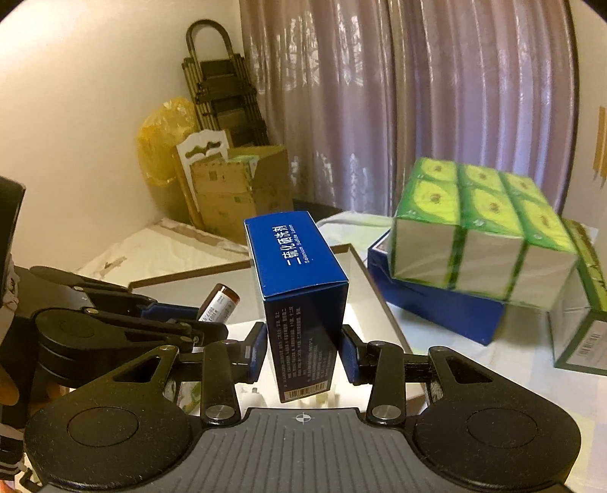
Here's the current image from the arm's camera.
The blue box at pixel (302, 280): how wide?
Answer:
Looks like 3.2 cm.
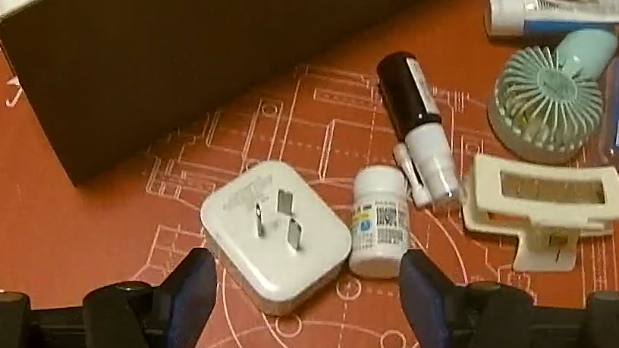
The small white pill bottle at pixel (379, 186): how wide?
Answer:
Looks like 2.6 cm.
